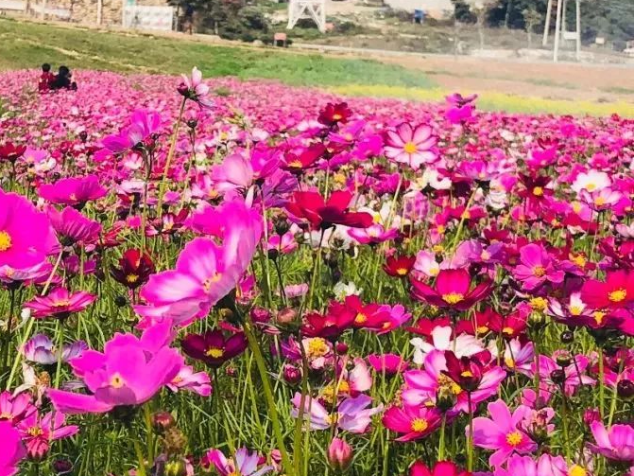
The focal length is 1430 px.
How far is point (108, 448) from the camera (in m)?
1.237
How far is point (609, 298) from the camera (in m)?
1.233
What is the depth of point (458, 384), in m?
1.227
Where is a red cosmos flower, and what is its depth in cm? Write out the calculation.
Pixel: (452, 290)
Edge pixels: (411, 290), (491, 290)
Size in the image = 491 - 411 = 80 px
Real size ~ 7.0 cm
Distance from the camera = focal length * real size / size in the image = 1430 * 7.0 / 80 = 125.1 cm
